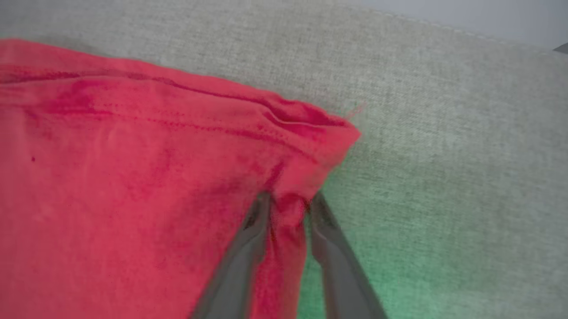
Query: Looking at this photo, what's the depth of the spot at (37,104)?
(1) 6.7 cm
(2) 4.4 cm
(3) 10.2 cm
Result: 3
